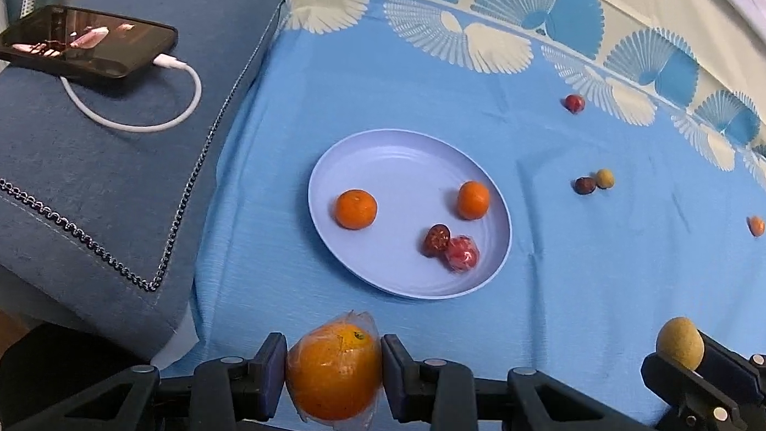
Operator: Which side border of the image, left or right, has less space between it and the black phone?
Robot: left
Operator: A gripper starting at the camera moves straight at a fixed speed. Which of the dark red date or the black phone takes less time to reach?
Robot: the black phone
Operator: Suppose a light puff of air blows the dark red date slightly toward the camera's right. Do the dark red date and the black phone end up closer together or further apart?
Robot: further apart
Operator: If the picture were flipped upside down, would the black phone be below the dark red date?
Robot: yes
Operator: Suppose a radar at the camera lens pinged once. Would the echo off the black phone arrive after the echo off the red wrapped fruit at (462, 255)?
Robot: no
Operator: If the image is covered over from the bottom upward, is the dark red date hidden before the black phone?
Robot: yes
